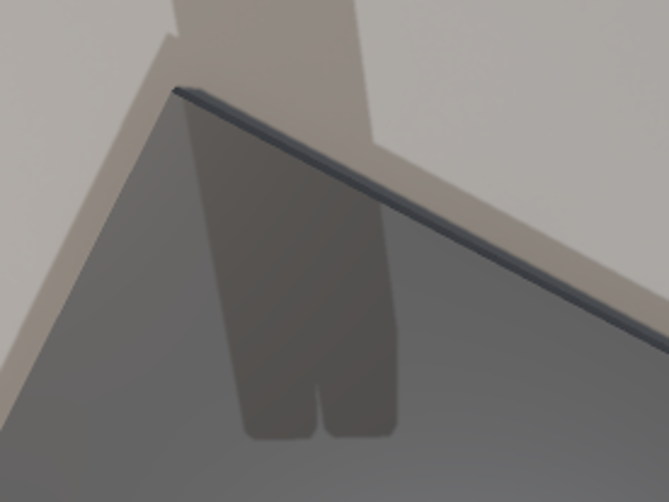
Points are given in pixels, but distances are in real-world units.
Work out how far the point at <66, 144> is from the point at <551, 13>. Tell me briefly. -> They're about 5.0 centimetres apart.
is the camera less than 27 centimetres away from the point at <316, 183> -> Yes
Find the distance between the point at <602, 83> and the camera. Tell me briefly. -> Around 12.2 centimetres.
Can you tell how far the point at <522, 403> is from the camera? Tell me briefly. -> About 12.8 centimetres from the camera.
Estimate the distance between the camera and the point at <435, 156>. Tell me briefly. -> It's 12.5 centimetres away.
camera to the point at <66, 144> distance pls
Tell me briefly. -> Around 12.5 centimetres.
